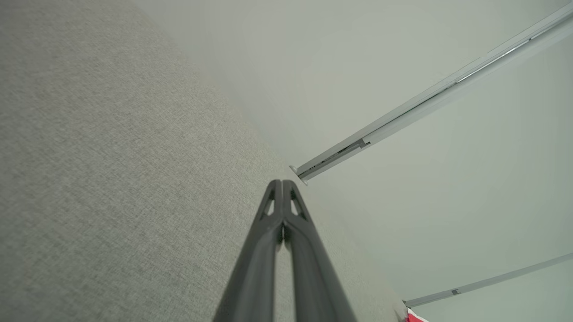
[request] please estimate depth for the spot at (105, 141)
I need it in m.
[reply] 0.16 metres from the camera.
[request] Which is at a greater distance from the camera, the spot at (171, 163) or the spot at (448, 302)?
[reply] The spot at (448, 302) is the farther one.
[request] Compute the depth of the spot at (351, 27) in camera coordinates. I need it in m.
[reply] I'd estimate 0.59 metres.
[request] What is the depth value of the spot at (296, 82), in m?
[reply] Depth: 0.68 metres.
[request] What's the range from the camera to the spot at (493, 14), in m?
[reply] Maybe 0.54 metres.
